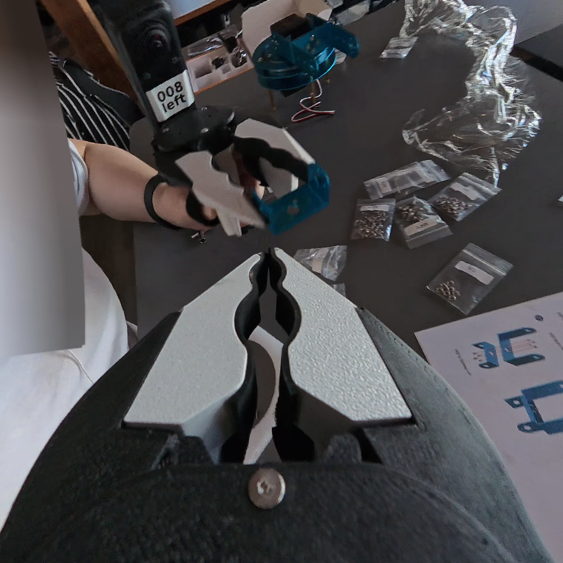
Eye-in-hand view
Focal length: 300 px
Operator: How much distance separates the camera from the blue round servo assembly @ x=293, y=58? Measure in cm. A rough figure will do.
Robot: 39
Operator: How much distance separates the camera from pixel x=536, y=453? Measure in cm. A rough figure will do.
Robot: 21
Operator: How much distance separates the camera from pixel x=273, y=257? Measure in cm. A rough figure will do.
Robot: 13
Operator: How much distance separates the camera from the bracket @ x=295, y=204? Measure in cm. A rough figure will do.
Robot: 20
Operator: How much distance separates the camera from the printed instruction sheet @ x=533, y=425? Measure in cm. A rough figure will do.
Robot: 22
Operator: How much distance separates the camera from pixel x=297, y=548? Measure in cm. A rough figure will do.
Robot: 4
